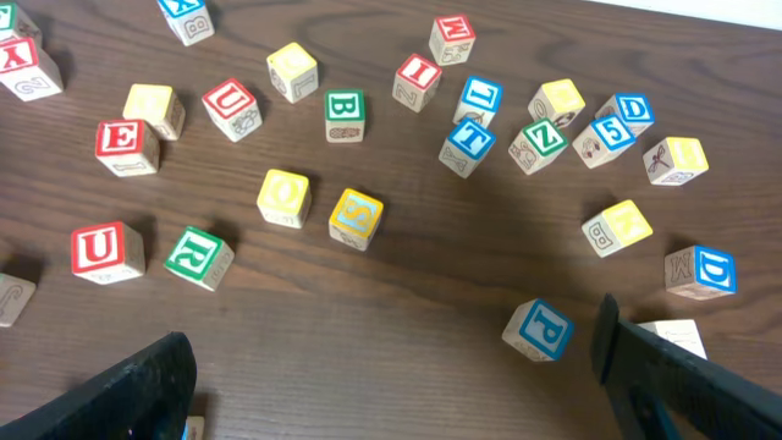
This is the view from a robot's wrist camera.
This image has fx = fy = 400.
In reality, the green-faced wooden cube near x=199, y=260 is 36 mm wide.
